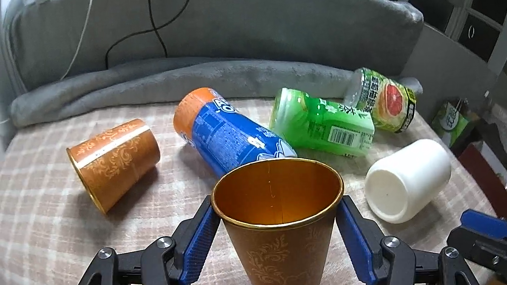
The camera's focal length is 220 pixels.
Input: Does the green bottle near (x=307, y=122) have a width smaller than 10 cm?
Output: yep
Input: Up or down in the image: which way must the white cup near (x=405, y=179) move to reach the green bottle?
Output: up
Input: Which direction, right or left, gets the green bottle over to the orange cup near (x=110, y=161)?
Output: left
